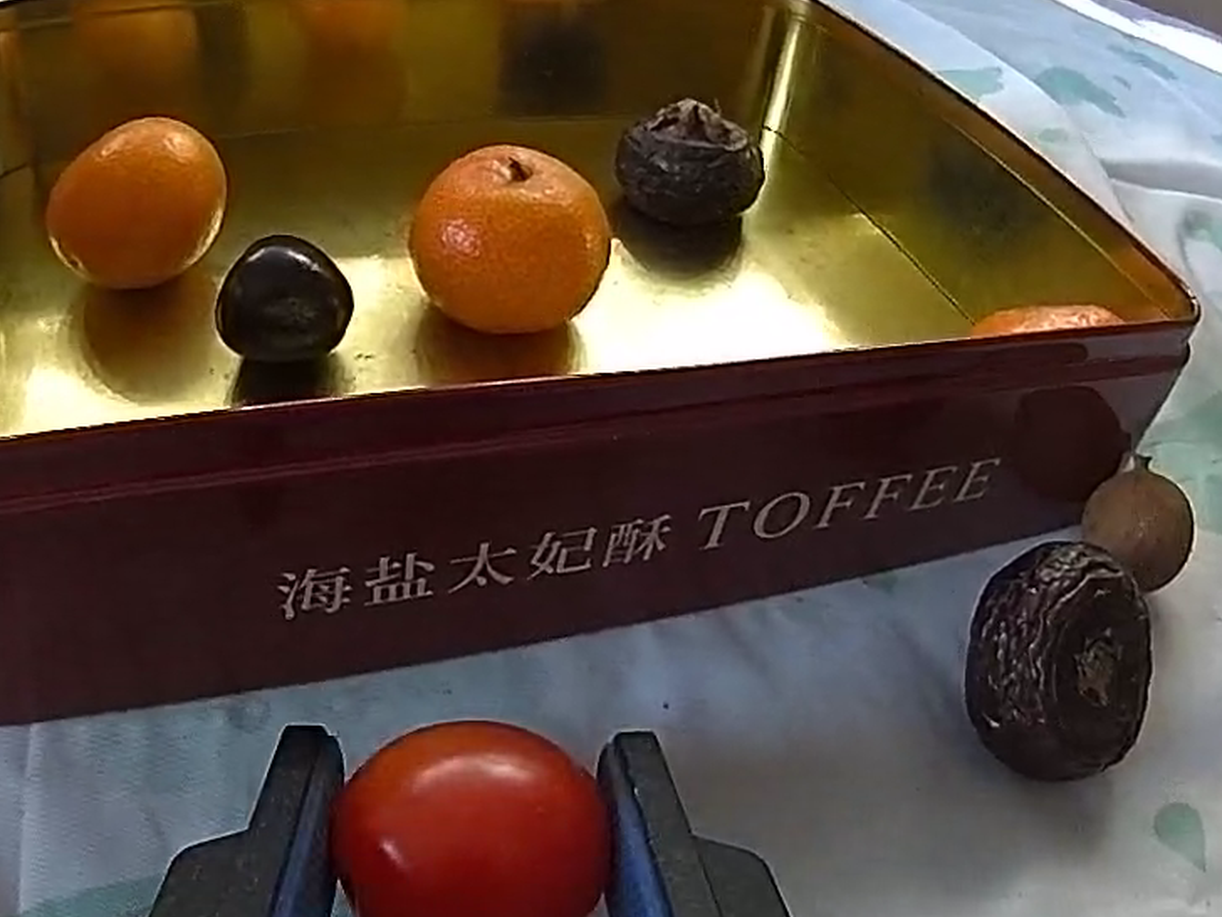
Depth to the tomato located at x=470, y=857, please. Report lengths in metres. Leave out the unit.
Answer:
0.099
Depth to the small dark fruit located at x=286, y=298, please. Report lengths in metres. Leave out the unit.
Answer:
0.186
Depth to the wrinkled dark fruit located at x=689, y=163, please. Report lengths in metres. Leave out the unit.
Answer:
0.237
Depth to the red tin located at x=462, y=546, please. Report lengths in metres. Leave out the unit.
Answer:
0.136
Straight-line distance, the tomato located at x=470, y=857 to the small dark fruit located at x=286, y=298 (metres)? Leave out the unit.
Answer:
0.118
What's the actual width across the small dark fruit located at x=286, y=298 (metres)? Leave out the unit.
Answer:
0.025
